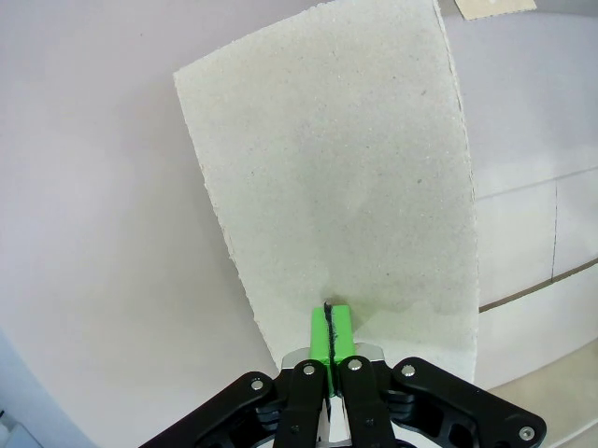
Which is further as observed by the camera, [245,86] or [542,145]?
[542,145]

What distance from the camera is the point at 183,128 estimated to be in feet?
0.678

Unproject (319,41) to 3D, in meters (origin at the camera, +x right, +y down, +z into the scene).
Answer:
(0.008, -0.067, 0.108)

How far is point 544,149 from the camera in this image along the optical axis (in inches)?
7.77

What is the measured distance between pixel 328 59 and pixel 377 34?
20mm

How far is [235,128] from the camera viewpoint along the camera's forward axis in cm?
13.2

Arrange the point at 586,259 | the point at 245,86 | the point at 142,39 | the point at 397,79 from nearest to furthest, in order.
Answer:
the point at 397,79
the point at 245,86
the point at 142,39
the point at 586,259

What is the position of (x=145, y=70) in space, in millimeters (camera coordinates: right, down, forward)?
(-100, -105, 193)

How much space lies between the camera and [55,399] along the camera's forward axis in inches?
13.36

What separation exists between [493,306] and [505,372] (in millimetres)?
98

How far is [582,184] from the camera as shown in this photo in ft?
0.668

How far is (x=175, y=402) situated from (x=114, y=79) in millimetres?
306

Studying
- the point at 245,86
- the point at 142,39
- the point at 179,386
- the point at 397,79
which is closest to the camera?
the point at 397,79

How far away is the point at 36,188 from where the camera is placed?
0.226 meters

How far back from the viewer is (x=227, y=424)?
0.085 meters

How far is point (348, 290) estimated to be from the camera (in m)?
0.144

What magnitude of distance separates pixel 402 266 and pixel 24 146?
295 mm

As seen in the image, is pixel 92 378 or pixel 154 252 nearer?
pixel 154 252

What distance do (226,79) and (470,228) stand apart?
0.111 m

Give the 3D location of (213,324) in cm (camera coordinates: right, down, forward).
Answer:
(-6.8, 7.8, 26.3)

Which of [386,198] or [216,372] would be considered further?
[216,372]

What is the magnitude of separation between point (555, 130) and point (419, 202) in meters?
0.175

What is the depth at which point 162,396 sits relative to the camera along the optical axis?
0.999 feet
